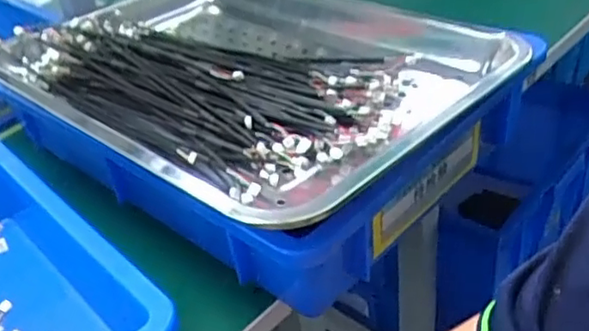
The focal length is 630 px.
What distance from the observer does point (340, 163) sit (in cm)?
40.7

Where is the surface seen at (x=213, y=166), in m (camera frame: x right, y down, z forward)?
(-0.053, 0.001, 0.402)

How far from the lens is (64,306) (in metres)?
0.444

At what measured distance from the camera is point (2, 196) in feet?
1.615

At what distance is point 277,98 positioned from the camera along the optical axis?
43.9 cm

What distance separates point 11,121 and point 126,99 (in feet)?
0.667

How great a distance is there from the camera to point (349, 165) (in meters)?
0.413

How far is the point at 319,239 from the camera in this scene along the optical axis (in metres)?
0.355

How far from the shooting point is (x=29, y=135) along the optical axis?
23.75 inches

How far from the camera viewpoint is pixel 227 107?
43.7cm

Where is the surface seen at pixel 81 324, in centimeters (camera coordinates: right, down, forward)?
(-15.0, 11.2, 42.9)

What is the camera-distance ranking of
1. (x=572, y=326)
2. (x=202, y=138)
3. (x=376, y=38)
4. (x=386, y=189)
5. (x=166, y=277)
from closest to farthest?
(x=572, y=326) < (x=386, y=189) < (x=202, y=138) < (x=166, y=277) < (x=376, y=38)

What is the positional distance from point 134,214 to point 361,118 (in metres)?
0.214

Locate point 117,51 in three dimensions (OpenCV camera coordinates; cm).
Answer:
(-14.7, -9.5, 51.0)

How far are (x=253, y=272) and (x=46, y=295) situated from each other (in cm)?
17.3

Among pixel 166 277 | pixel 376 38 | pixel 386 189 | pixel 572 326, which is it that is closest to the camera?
pixel 572 326

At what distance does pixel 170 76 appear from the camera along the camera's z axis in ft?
1.577

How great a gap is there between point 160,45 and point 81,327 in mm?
240

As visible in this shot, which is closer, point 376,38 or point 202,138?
point 202,138

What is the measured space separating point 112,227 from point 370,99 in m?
0.243

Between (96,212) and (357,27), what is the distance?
0.912 feet

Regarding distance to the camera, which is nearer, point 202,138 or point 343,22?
point 202,138

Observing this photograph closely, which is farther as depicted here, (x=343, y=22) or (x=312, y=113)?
(x=343, y=22)
